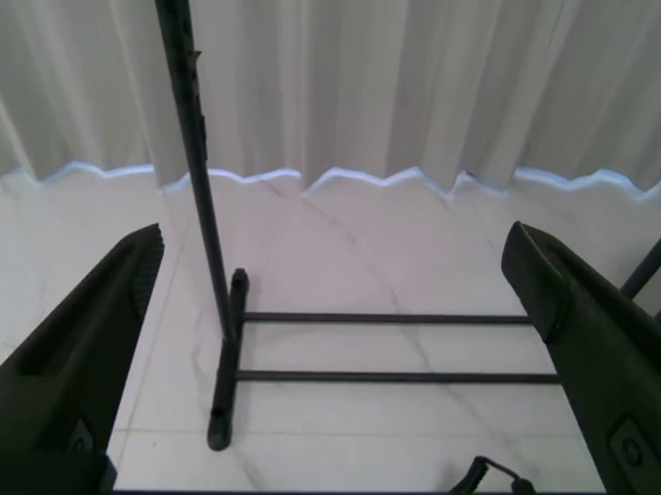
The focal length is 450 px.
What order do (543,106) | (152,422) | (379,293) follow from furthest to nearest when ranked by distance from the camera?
(543,106), (379,293), (152,422)

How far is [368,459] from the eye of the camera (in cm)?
77.5

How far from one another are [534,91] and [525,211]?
0.327 meters

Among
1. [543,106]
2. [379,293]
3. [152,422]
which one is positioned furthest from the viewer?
[543,106]

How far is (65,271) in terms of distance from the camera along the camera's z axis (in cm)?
103.4

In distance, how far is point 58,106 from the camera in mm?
1193

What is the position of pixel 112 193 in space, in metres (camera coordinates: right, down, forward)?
(-0.641, -0.160, 1.259)

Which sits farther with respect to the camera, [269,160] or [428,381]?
[269,160]

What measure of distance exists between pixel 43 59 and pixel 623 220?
1.643 metres

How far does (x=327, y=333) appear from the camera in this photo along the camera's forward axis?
0.957 m

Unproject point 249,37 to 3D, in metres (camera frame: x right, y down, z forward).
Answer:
(-0.200, -0.521, 1.086)

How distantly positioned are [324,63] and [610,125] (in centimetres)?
82.1

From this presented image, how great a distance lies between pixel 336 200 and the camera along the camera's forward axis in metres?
1.296

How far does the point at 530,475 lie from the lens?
77.7 centimetres

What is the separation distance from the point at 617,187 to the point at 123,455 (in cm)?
151.0

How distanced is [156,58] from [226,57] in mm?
173

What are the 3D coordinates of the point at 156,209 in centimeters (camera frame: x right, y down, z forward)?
(-49.1, -10.7, 121.8)

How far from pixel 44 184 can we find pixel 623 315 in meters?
1.476

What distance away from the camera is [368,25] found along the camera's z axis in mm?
1086

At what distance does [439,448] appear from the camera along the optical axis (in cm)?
79.8

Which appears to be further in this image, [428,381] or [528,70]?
[528,70]

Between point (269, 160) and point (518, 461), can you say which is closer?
point (518, 461)

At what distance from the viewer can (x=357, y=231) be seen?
1202 millimetres
